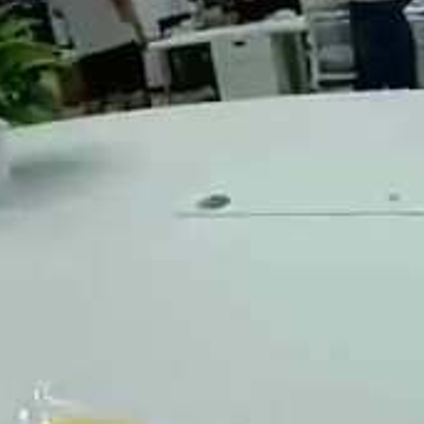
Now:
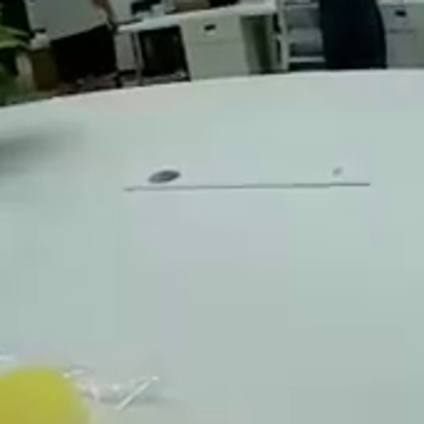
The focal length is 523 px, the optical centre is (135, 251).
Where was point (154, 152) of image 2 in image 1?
[201, 176]
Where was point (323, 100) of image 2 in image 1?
[368, 121]
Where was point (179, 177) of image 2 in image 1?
[229, 202]
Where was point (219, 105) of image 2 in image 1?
[264, 127]
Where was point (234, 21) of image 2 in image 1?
[263, 37]
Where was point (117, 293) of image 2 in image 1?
[178, 331]
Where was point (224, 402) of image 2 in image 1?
out of view
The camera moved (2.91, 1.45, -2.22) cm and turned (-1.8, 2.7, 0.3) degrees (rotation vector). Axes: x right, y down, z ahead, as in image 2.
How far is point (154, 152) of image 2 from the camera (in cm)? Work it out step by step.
Match in image 1: (201, 176)
Lens distortion: small
With the camera's turn undone = (201, 176) rotated by (1.8, -2.7, -0.3) degrees = (176, 159)
Shift in x = 176 − 154 = 22 px
Pixels from centre = 176 − 135 = 41 px
Depth = (focal length × move right − pixels from centre × move ahead) / shift = (523 × 2.91 − 41 × (-2.22)) / 22 = (1521.93 − (-91.02)) / 22 = 1612.95 / 22 = 73.3 cm
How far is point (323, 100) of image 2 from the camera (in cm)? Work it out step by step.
Match in image 1: (368, 121)
Lens distortion: too large to triangulate
Estimated depth ≈ 82.6 cm
